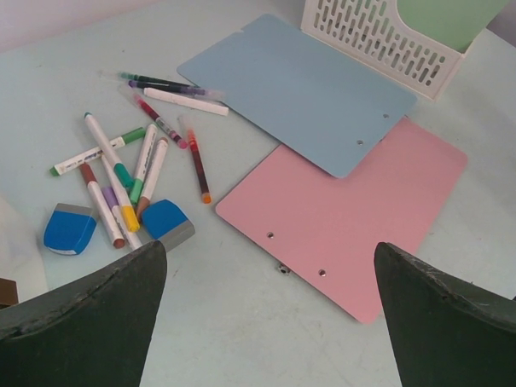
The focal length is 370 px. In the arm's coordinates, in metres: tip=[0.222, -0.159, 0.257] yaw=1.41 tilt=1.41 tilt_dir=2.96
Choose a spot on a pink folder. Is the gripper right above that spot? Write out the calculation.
Pink folder: at (315, 217)
Where the gripper would land: (246, 350)
Error right in the picture ≈ 0.080 m
Error up in the picture ≈ 0.152 m
Picture right, in the arm's axes = (cos(yaw), sin(yaw)) = (cos(1.41), sin(1.41)) = (0.160, 0.987)
Picture up, in the arm's axes = (-sin(yaw), cos(yaw)) = (-0.987, 0.160)
Move = error right × picture right + error up × picture up = 0.080 × (0.160, 0.987) + 0.152 × (-0.987, 0.160) = (-0.137, 0.103) m
Target = tip + move = (0.222, -0.159) + (-0.137, 0.103) = (0.085, -0.056) m
Distance to move = √((-0.137)² + 0.103²) = 0.171 m
Lined up (within 0.02 m)? 0.171 ≥ 0.02, so no
